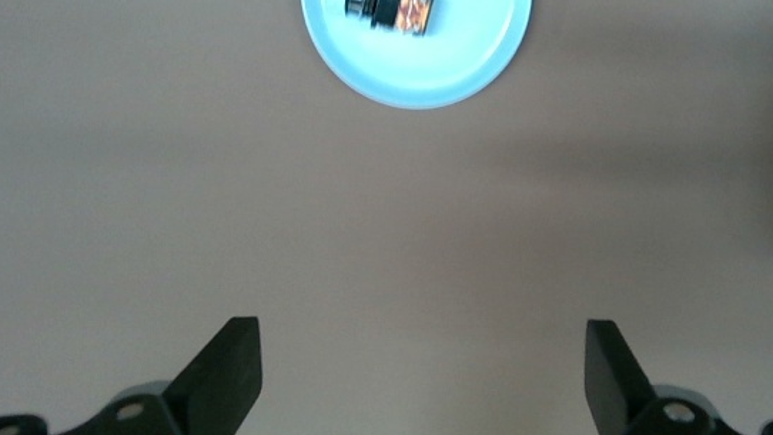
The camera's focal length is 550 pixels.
Looking through the gripper camera, what's the vertical distance between the gripper's aim line and the blue plate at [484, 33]?
12.4cm up

Lateral shift needed to align the end effector with the blue plate?
3.1cm right

If the gripper moves 70cm in the direction it points, is it still short of the blue plate, or not? Yes or no?
no

